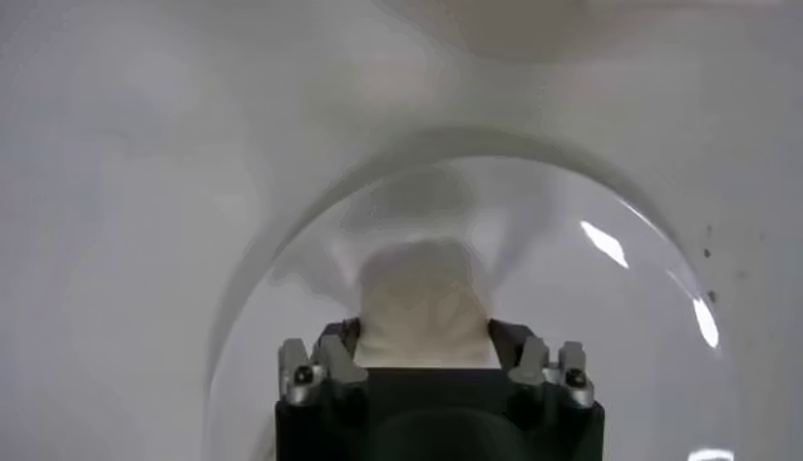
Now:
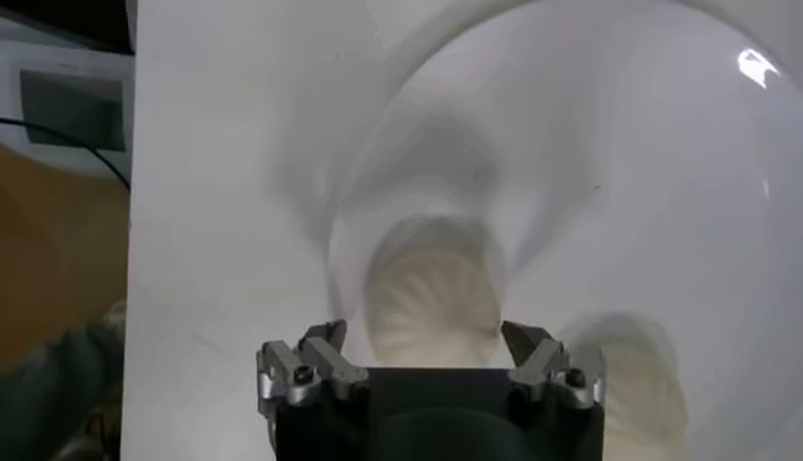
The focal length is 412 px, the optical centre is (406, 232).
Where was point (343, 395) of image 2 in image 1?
on the gripper
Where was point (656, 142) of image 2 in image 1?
[537, 276]
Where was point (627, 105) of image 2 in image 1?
[503, 246]
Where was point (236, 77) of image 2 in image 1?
[103, 266]
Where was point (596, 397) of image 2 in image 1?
on the gripper
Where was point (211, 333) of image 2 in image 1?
out of view
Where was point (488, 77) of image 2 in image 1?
[360, 239]
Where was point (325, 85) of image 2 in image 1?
[198, 264]
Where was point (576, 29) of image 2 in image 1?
[440, 184]
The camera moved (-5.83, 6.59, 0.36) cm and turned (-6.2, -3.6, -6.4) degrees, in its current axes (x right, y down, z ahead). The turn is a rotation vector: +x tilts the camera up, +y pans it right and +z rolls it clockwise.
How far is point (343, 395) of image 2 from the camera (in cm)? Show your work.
Same point in image 1: it moves with the camera, so can't triangulate
Estimated depth: about 14.5 cm
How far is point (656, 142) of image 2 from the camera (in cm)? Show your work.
Same point in image 1: (537, 276)
Lens distortion: small
Without the rotation = (537, 276) rotated by (6.2, 3.6, 6.4) degrees = (562, 248)
Shift in y = 248 - 142 = 106 px
Pixels from centre = 248 - 232 = 16 px
Depth = (focal length * move down - pixels from centre * move ahead) / shift = (412 * 6.59 - 16 * 0.36) / 106 = (2715.08 - 5.76) / 106 = 2709.32 / 106 = 25.6 cm
